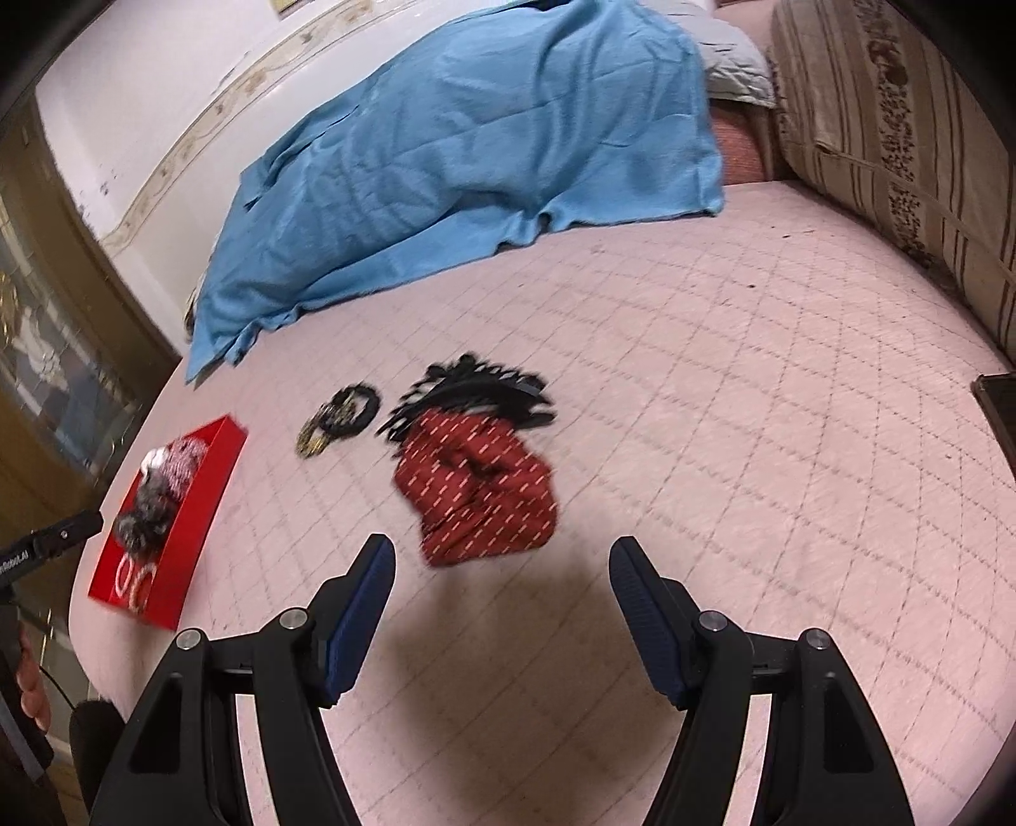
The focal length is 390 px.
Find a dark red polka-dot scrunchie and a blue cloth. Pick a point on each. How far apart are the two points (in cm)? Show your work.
Dark red polka-dot scrunchie: at (481, 494), depth ~ 18.6 cm
Blue cloth: at (516, 121), depth ~ 35.5 cm
Difference in the image plane ~ 41.0 cm
Depth difference = 35.5 - 18.6 = 16.9 cm
Distance = sqrt(difference in the image plane**2 + depth difference**2) = sqrt(41.0**2 + 16.9**2) = 44.3 cm
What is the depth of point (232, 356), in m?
0.54
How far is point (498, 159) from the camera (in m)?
0.39
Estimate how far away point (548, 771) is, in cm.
10.9
